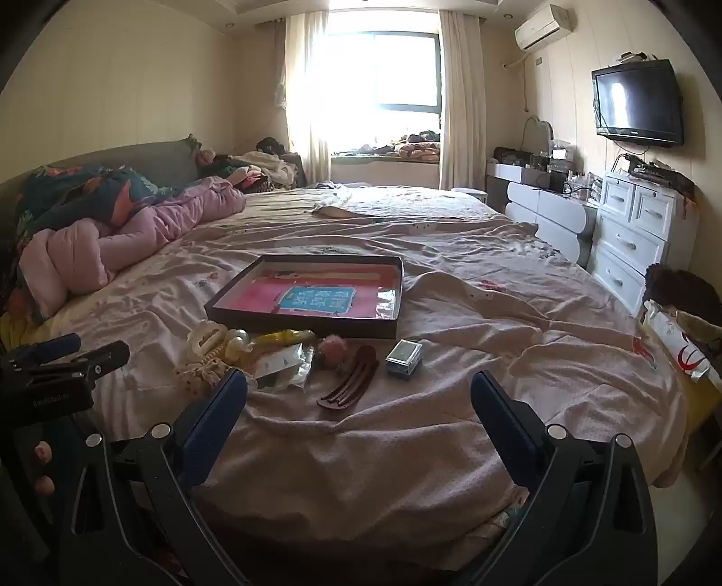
Can you tell how far point (x=137, y=378) is from the camera, in centimeters? Don't use digits.
=> Twenty-eight centimetres.
point (x=357, y=167) or point (x=238, y=320) nearer to camera
=> Point (x=238, y=320).
Straight-line distance, point (x=414, y=464) to point (x=271, y=185), in centimeters? Don't use digits.
=> Two hundred forty-eight centimetres.
Need depth of point (x=413, y=63) from the camera. Use centimeters. Don't use digits.
=> Two hundred fifty centimetres.
Which one is farther, camera-wise: point (x=301, y=163) or point (x=414, y=464)?
=> Point (x=301, y=163).
